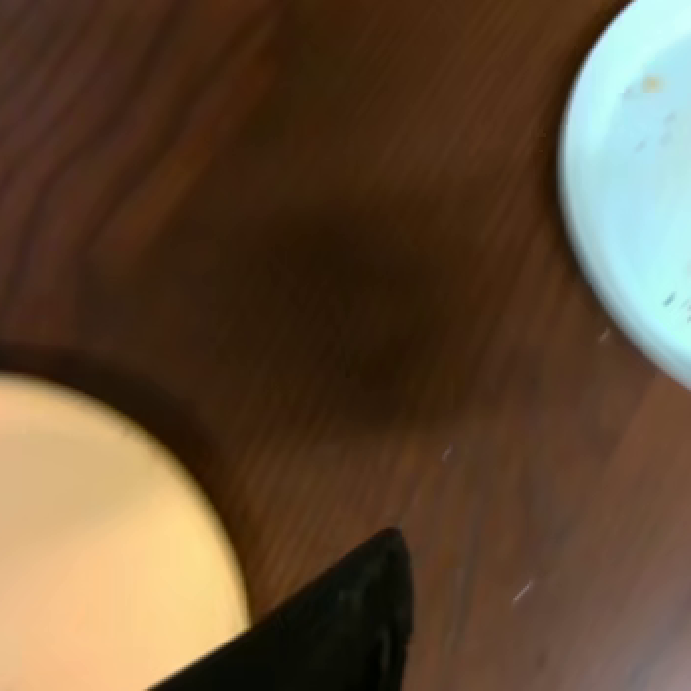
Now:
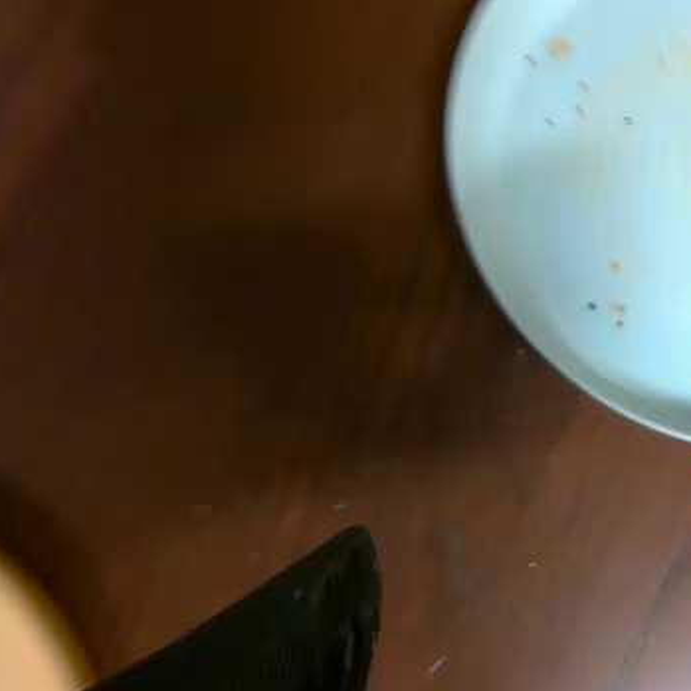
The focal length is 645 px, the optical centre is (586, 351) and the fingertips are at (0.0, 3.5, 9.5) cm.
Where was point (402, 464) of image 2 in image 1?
[503, 420]
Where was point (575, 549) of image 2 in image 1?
[644, 503]
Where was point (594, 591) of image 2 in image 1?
[658, 542]
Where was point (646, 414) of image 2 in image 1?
out of view
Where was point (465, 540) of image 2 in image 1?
[552, 489]
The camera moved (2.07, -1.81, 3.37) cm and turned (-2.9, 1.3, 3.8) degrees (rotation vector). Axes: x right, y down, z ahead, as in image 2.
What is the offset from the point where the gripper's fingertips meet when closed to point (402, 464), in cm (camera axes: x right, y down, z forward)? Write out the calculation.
Same point in image 1: (503, 420)
Lens distortion: small
Corrected for the turn = (503, 420) rotated by (2.9, -1.3, -3.8) degrees = (492, 393)
Parallax in x = 492 - 402 = 90 px
Pixels from centre = 492 - 586 = -94 px
Depth = (focal length * move right - pixels from centre * move ahead) / parallax = (645 * 2.07 - (-94) * 3.37) / 90 = (1335.15 - (-316.78)) / 90 = 1651.93 / 90 = 18.4 cm
Right of the camera = (x - centre x) * depth / focal length = (402 - 586) * 18.4 / 645 = -5.2 cm
Down from the camera = (y - centre y) * depth / focal length = (464 - 351) * 18.4 / 645 = 3.2 cm
From the fingertips = (right, down, depth) - fingertips = (-5.2, 3.2, 18.4) - (0.0, 3.5, 9.5) = (-5.2, -0.3, 8.9) cm
Would the fingertips close on that exact spot? no
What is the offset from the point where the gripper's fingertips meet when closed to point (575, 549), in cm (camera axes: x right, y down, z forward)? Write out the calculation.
Same point in image 1: (644, 503)
Lens distortion: small
Corrected for the turn = (644, 503) rotated by (2.9, -1.3, -3.8) degrees = (637, 465)
Parallax in y = 465 - 549 = -84 px
Pixels from centre = 465 - 351 = 114 px
Depth = (focal length * move down - pixels from centre * move ahead) / parallax = (645 * (-1.81) - 114 * 3.37) / (-84) = (-1167.45 - 384.18) / (-84) = -1551.63 / (-84) = 18.5 cm
Right of the camera = (x - centre x) * depth / focal length = (575 - 586) * 18.5 / 645 = -0.3 cm
Down from the camera = (y - centre y) * depth / focal length = (549 - 351) * 18.5 / 645 = 5.7 cm
From the fingertips = (right, down, depth) - fingertips = (-0.3, 5.7, 18.5) - (0.0, 3.5, 9.5) = (-0.3, 2.2, 9.0) cm
Would the fingertips close on that exact spot? no
